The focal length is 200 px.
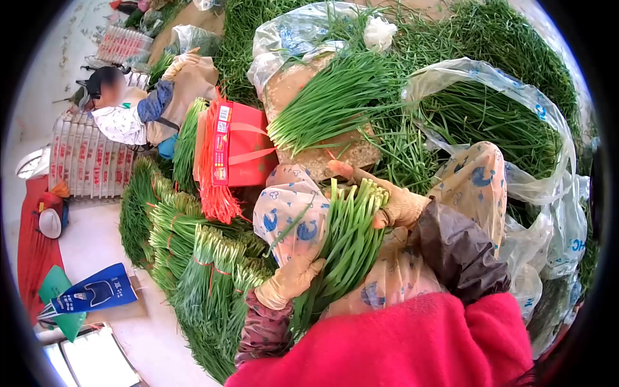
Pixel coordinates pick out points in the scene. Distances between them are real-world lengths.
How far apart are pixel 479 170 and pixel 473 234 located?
15.4cm

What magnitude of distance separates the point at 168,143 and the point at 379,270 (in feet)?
4.031

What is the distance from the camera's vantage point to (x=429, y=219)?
10.15 inches

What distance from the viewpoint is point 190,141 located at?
792mm

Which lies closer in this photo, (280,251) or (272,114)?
(280,251)

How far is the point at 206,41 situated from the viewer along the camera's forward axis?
0.960 meters

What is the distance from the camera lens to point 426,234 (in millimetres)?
264

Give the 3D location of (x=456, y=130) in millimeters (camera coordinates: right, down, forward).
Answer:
(545, -231, 520)

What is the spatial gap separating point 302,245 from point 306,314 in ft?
0.520

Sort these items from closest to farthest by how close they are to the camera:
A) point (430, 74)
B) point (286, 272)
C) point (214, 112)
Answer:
point (286, 272) → point (430, 74) → point (214, 112)

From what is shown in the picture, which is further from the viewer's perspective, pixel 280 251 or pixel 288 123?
pixel 288 123

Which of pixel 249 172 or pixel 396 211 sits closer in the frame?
pixel 396 211

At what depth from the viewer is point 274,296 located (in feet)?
0.975

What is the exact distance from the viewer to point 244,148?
63.6 cm

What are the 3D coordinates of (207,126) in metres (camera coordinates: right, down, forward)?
(-0.331, -0.240, 0.595)

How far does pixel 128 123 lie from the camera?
625 millimetres

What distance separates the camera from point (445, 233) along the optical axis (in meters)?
0.240

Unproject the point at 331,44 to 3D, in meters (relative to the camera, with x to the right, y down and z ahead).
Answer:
(0.097, -0.530, 0.541)

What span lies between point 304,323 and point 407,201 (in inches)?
12.11

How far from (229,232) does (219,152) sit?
0.295m

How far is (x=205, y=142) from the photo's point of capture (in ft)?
1.964

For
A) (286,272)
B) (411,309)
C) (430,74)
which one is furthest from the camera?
(430,74)

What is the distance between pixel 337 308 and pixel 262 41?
912mm
